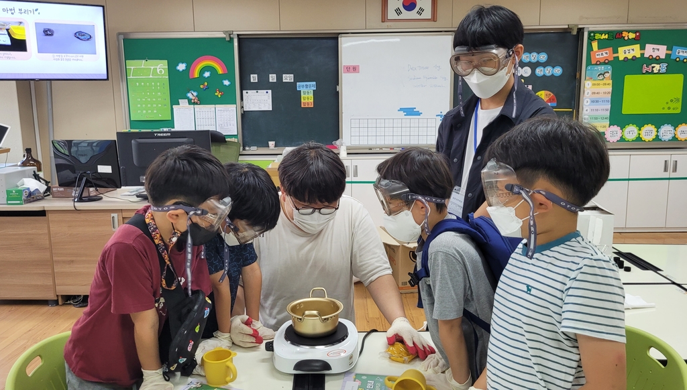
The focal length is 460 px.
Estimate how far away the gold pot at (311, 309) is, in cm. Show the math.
Endpoints: (286, 309), (343, 309)
Actual size: about 14.7 cm
Size in pixels = 343 - 286 = 57 px
Depth = focal length * actual size / size in pixels = 460 * 14.7 / 57 = 118.6 cm
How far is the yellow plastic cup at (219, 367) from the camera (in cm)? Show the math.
Endpoints: (219, 347), (219, 386)
Actual size: about 9.7 cm
Size in pixels = 386 - 347 = 39 px
Depth = focal length * actual size / size in pixels = 460 * 9.7 / 39 = 114.4 cm
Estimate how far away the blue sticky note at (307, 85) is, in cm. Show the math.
Endpoints: (296, 86), (315, 85)
Actual size: about 19.3 cm
Size in pixels = sqrt((315 - 296)^2 + (86 - 85)^2) = 19 px
Depth = focal length * actual size / size in pixels = 460 * 19.3 / 19 = 467.3 cm
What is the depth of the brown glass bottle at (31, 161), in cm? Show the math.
Endpoints: (20, 162), (42, 169)
Actual size: about 18.6 cm
Size in pixels = sqrt((42 - 20)^2 + (169 - 162)^2) = 23 px
Depth = focal length * actual size / size in pixels = 460 * 18.6 / 23 = 372.0 cm
